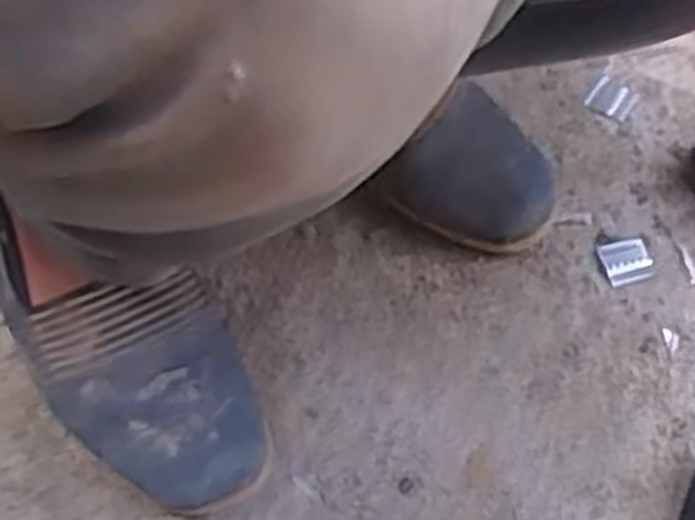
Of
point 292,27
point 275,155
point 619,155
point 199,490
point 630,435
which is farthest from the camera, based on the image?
point 619,155

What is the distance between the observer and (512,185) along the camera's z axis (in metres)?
0.612

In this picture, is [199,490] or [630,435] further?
[630,435]

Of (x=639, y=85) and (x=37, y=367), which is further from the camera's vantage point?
(x=639, y=85)

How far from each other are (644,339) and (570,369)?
49mm

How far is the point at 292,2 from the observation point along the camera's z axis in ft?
0.628

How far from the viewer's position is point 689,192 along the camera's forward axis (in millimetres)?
653

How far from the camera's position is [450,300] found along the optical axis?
608 mm

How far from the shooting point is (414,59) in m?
0.215

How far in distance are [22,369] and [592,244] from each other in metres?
0.334

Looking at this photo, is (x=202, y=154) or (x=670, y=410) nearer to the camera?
(x=202, y=154)

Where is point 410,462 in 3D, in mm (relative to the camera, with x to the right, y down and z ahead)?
(33, 106, 542)

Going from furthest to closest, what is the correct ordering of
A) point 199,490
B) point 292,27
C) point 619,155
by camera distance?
point 619,155
point 199,490
point 292,27

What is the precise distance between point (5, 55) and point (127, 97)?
0.082 ft

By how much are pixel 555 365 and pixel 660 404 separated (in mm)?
61

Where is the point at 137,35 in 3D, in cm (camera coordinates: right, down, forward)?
(-3.9, -4.1, 19.9)

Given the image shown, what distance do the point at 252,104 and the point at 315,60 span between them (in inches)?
0.61

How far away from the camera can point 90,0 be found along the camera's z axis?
0.196 meters

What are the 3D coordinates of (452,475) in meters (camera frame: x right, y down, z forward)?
(0.055, 0.112, 0.539)

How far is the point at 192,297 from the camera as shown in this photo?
0.546 m

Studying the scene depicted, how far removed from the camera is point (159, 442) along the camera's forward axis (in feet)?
1.674

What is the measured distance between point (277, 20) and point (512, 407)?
1.328 ft

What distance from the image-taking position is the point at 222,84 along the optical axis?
202 millimetres
